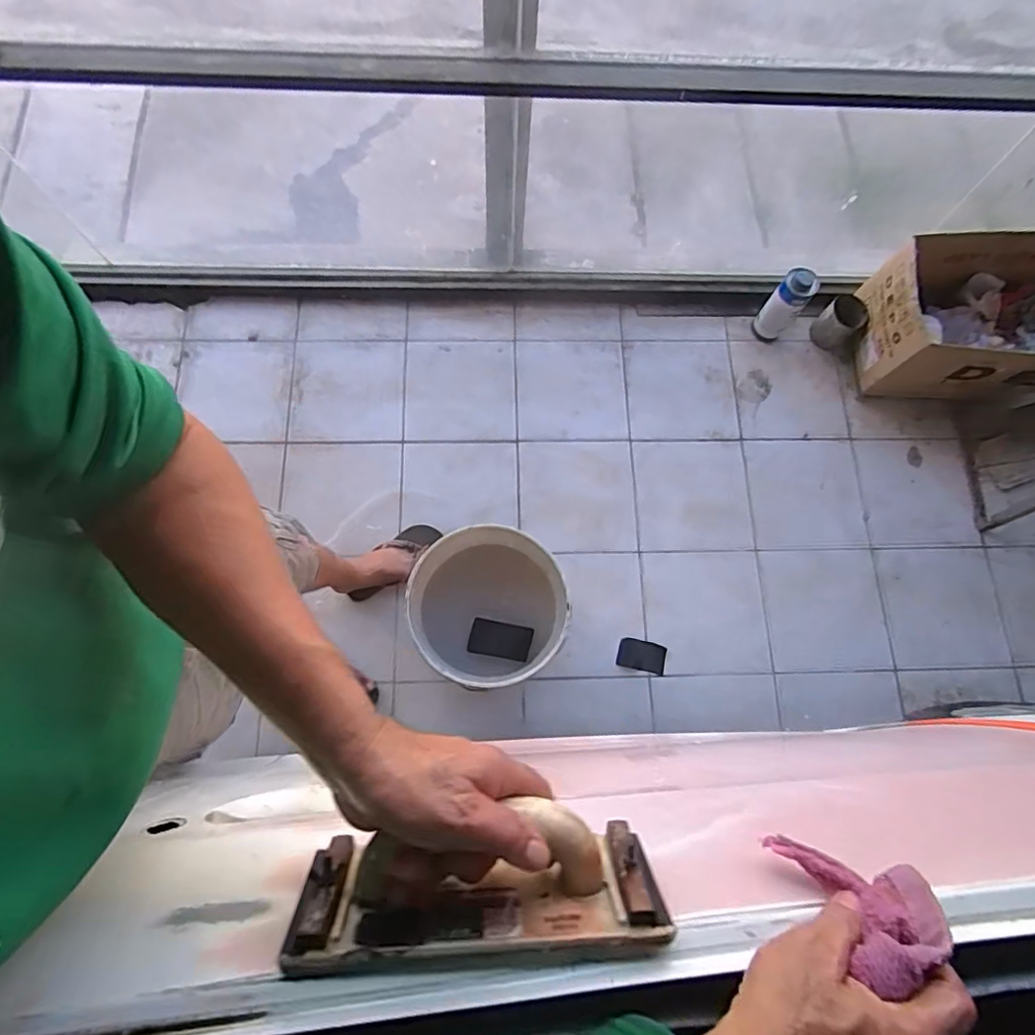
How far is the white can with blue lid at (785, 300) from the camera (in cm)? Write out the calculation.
Edges: (811, 270), (758, 339)
True size ≈ 23.7 cm
Apparent size = √((811 - 758)² + (339 - 270)²) = 87 px
Focal length ≈ 550 px
Depth = focal length × true size / apparent size = 550 × 23.7 / 87 = 149.8 cm
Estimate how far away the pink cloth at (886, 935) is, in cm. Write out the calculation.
Edges: (779, 835), (891, 1002)
True size ≈ 12.5 cm
Apparent size = √((891 - 779)² + (1002 - 835)²) = 201 px
Depth = focal length × true size / apparent size = 550 × 12.5 / 201 = 34.2 cm
